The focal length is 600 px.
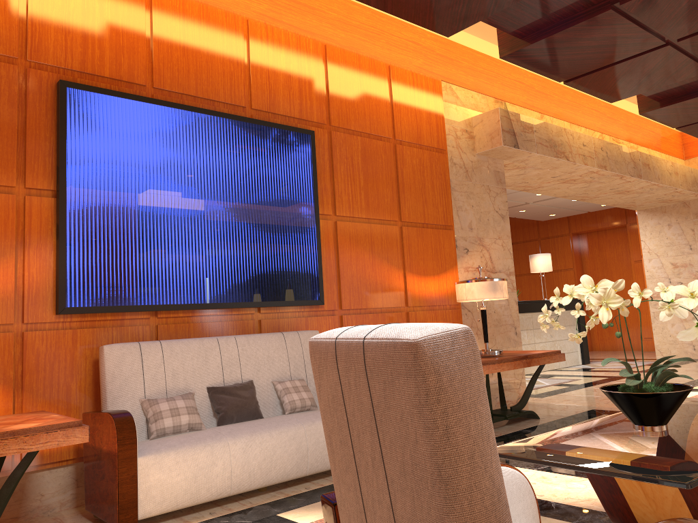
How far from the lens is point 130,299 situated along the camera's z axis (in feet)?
12.6

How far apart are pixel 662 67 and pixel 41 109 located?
5548 mm

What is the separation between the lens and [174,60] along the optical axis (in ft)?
14.3

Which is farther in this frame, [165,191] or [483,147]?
[483,147]

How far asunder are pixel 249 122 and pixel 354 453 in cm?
375

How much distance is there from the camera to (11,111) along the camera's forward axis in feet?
11.8

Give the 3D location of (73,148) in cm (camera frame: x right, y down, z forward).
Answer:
(-171, -55, 375)

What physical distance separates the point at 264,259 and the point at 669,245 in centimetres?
906

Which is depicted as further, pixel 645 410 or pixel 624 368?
pixel 624 368

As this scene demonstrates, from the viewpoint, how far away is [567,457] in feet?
6.49

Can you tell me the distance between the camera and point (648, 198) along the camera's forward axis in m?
10.2

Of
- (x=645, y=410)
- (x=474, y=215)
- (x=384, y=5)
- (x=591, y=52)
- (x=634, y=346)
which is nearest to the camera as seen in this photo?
(x=645, y=410)

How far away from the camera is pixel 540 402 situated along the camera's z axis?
6.52 meters

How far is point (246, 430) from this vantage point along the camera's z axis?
11.7ft

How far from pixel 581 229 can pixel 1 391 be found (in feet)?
41.2

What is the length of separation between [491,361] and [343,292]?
1.33 metres

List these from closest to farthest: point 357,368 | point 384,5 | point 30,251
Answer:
point 357,368
point 30,251
point 384,5

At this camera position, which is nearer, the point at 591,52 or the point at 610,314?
the point at 610,314

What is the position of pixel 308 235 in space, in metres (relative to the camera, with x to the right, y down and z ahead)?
(-0.33, -0.01, 4.86)

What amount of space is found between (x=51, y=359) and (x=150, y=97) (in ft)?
6.11

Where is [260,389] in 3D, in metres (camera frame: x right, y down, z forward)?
(-0.60, 1.02, 4.05)

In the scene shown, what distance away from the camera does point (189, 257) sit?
4.15 metres

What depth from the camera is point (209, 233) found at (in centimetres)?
428
